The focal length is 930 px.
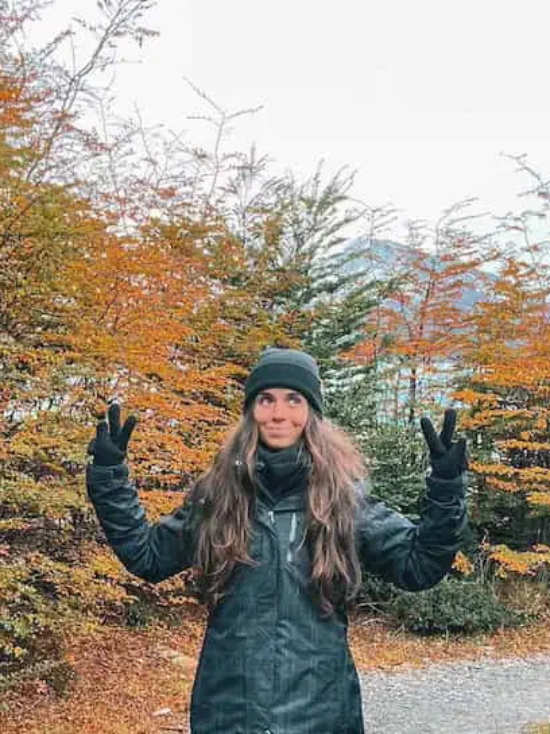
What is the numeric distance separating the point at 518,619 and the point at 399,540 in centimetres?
889

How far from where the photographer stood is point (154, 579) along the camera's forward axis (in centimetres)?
296

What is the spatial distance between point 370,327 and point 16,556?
22.8ft

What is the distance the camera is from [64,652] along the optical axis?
274 inches

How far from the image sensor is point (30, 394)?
6328mm

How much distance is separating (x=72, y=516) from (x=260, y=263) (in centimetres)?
576

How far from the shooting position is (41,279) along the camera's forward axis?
6.64 m

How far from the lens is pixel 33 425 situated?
624 centimetres

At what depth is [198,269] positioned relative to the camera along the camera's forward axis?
10540mm

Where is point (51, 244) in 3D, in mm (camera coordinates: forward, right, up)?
(6564, -1539, 818)

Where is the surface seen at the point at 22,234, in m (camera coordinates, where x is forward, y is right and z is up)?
(6.49, -1.72, 0.88)

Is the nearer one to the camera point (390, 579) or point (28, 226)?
point (390, 579)

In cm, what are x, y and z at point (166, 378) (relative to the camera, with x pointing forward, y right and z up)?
(775, -90, -11)

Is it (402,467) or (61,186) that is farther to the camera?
(402,467)

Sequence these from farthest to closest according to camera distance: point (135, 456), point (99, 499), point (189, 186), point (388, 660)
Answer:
point (189, 186) → point (388, 660) → point (135, 456) → point (99, 499)

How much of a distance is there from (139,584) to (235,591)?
6560mm

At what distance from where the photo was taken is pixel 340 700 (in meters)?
2.72

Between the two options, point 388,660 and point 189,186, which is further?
point 189,186

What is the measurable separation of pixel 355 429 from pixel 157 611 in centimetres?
351

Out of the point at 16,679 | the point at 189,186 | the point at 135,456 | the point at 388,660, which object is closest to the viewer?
the point at 16,679

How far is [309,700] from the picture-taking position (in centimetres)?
268

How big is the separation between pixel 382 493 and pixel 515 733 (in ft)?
15.5

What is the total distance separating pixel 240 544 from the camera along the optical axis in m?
2.82
